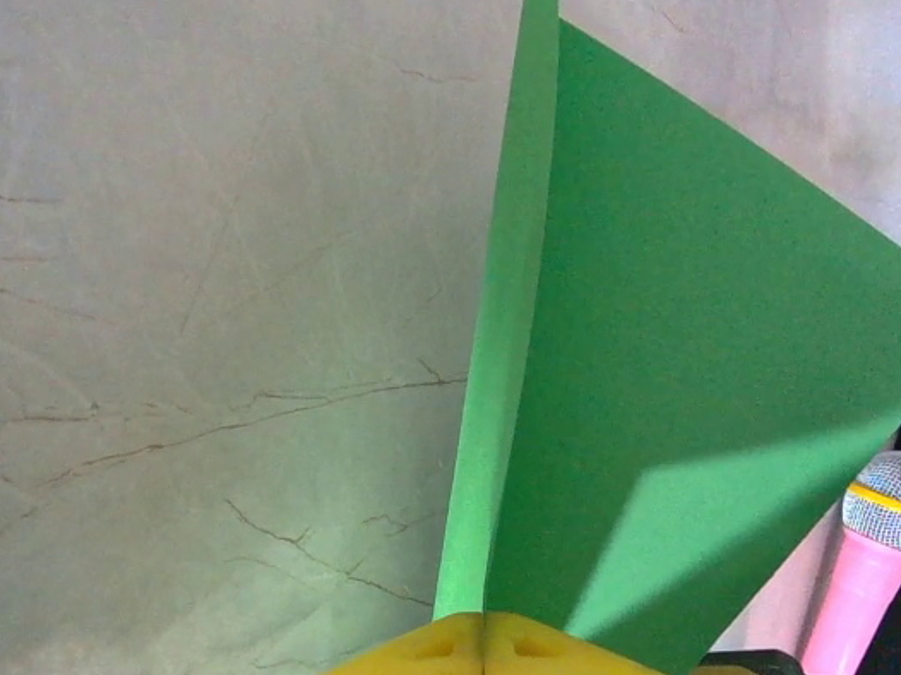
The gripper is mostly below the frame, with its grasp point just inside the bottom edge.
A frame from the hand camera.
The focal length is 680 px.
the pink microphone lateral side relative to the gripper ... right
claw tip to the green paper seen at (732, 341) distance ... 6.5 cm
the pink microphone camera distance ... 35.1 cm
